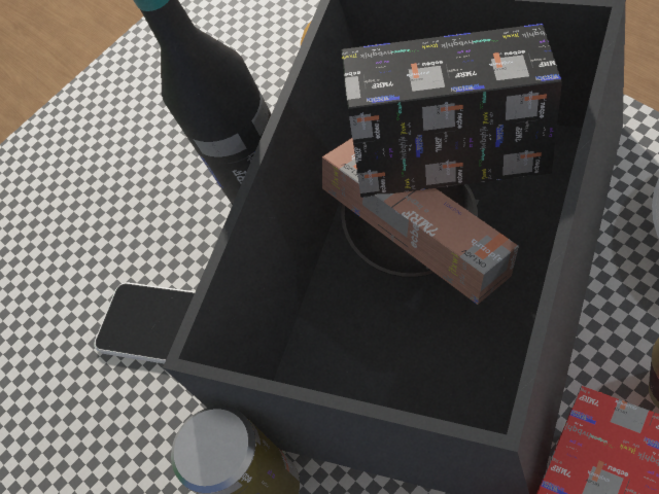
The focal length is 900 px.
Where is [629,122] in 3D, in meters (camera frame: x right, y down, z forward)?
(0.288, -0.119, 0.855)

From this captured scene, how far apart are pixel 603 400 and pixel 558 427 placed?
10.3 centimetres

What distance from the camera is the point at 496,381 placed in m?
0.761

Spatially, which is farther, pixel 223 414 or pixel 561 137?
pixel 561 137

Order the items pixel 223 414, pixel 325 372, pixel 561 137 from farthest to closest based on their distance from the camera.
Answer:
pixel 561 137 → pixel 325 372 → pixel 223 414

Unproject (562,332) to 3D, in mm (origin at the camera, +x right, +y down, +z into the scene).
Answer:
(176, 65, 677)

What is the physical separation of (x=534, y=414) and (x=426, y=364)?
18.7 cm

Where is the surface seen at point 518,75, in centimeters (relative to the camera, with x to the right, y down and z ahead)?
(13.7, -12.4, 64.8)

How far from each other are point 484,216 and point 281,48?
0.331m

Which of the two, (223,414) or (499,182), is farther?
(499,182)

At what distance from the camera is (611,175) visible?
826 millimetres

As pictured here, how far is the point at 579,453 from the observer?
0.623 m

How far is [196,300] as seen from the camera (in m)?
0.679

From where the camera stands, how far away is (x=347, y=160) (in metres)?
0.750

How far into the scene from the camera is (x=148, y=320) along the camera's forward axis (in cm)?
87.8

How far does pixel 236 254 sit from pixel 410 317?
18.5cm

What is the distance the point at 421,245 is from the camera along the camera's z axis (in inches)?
28.00

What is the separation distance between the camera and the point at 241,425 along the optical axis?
672mm

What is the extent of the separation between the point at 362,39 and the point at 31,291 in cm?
42.4

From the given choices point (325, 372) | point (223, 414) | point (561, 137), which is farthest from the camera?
point (561, 137)

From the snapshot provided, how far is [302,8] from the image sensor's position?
3.430ft

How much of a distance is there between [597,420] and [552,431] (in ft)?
0.297

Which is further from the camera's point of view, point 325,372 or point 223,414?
point 325,372
